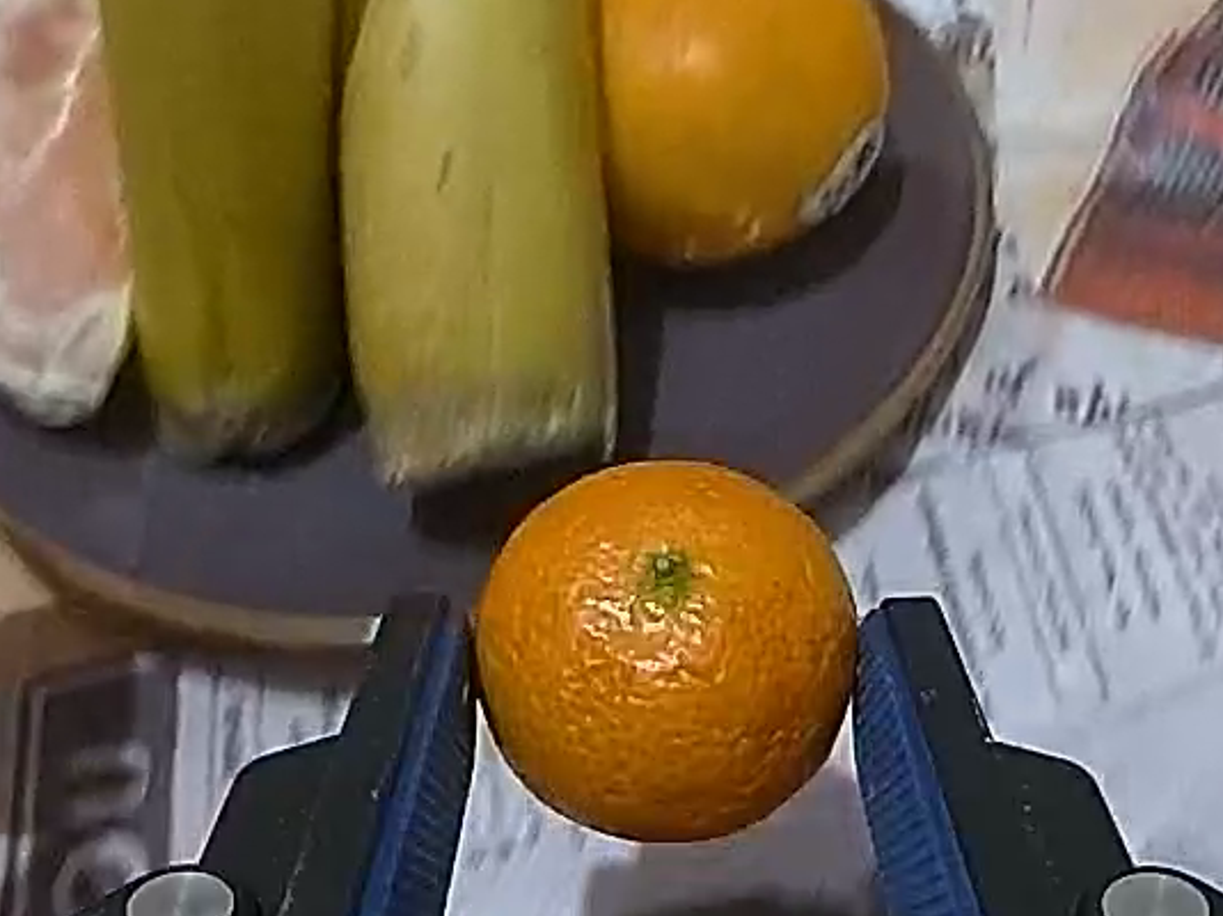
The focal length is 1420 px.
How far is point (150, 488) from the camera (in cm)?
20.4
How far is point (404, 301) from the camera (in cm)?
18.3
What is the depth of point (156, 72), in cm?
18.1
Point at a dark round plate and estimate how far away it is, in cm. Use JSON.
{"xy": [786, 367], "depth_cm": 21.3}
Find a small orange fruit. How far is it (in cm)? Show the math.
Location: (660, 617)
Edges: (664, 461), (664, 841)
Span in the image = 841 − 461 = 380 px
Real span ≈ 3.2 cm
Distance from the camera = focal length × real span / span in the image = 1420 × 3.2 / 380 = 12.0 cm
